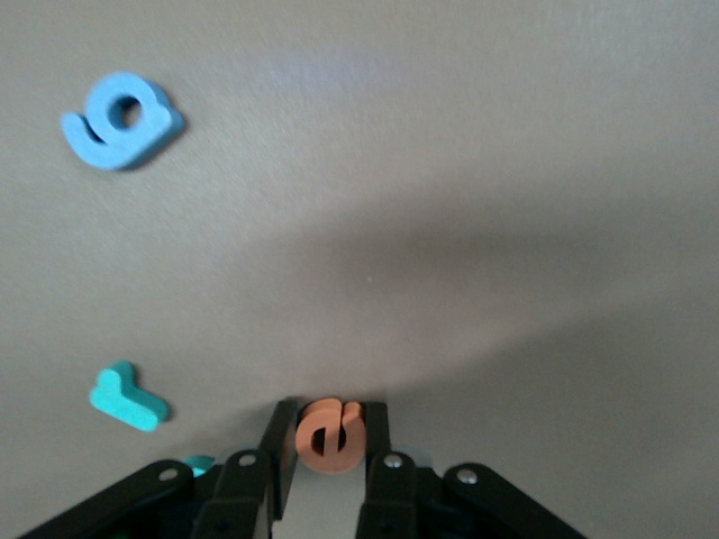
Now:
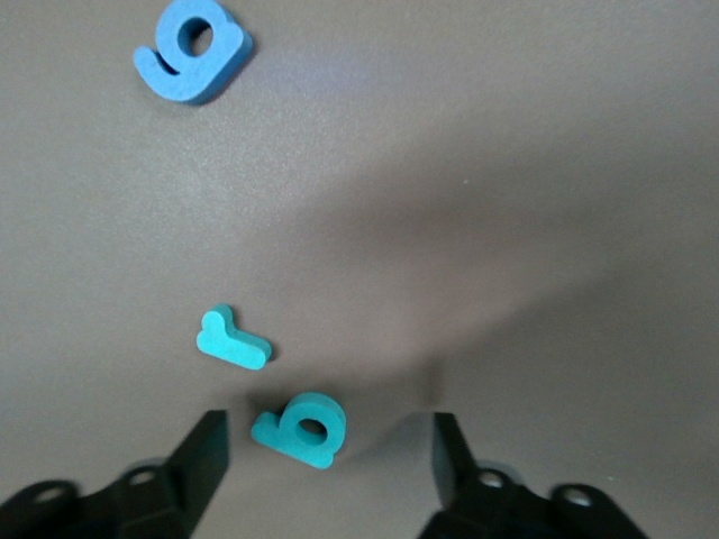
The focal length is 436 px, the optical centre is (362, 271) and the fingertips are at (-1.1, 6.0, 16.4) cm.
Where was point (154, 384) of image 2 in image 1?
[40, 433]
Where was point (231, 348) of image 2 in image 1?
[124, 407]
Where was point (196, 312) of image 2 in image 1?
[94, 368]
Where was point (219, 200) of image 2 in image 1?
[132, 261]
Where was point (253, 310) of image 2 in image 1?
[156, 369]
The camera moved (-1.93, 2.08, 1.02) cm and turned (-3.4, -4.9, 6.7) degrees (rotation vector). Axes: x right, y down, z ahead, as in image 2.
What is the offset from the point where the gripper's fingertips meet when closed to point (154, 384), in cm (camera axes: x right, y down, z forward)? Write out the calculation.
Match in image 1: (40, 433)
Lens distortion: small
Corrected for the turn = (40, 433) rotated by (3.4, 4.9, -6.7) degrees = (118, 428)
Parallax in y = 428 - 384 = 44 px
Pixels from centre = 428 - 271 = 157 px
Depth = (focal length * move down - pixels from centre * move ahead) / parallax = (436 * 2.08 - 157 * 1.02) / 44 = (906.88 - 160.14) / 44 = 746.74 / 44 = 17.0 cm
Right of the camera = (x - centre x) * depth / focal length = (154 - 362) * 17.0 / 436 = -8.1 cm
Down from the camera = (y - centre y) * depth / focal length = (384 - 271) * 17.0 / 436 = 4.4 cm
From the fingertips = (right, down, depth) - fingertips = (-8.1, 4.4, 17.0) - (-1.1, 6.0, 16.4) = (-7.0, -1.6, 0.6) cm
Would closing now pinch that exact spot? no
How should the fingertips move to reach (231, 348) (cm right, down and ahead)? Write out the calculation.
Match in image 1: (124, 407)
Lens distortion: small
Corrected for the turn = (124, 407) rotated by (3.4, 4.9, -6.7) degrees = (189, 397)
Parallax in y = 397 - 348 = 49 px
Pixels from centre = 397 - 271 = 126 px
Depth = (focal length * move down - pixels from centre * move ahead) / parallax = (436 * 2.08 - 126 * 1.02) / 49 = (906.88 - 128.52) / 49 = 778.36 / 49 = 15.9 cm
Right of the camera = (x - centre x) * depth / focal length = (231 - 362) * 15.9 / 436 = -4.8 cm
Down from the camera = (y - centre y) * depth / focal length = (348 - 271) * 15.9 / 436 = 2.8 cm
From the fingertips = (right, down, depth) - fingertips = (-4.8, 2.8, 15.9) - (-1.1, 6.0, 16.4) = (-3.7, -3.2, -0.5) cm
Would closing now pinch that exact spot? no
